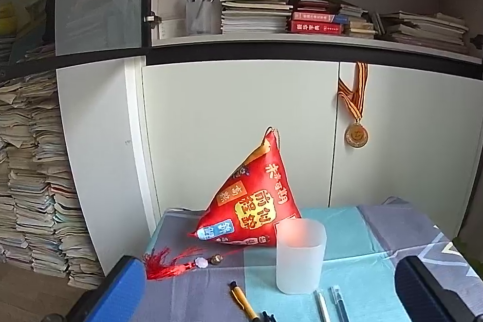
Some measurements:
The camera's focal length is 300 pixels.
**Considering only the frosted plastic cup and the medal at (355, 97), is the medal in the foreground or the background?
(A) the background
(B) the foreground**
(A) the background

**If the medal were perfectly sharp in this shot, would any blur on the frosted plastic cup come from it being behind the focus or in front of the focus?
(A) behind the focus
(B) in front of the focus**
(B) in front of the focus

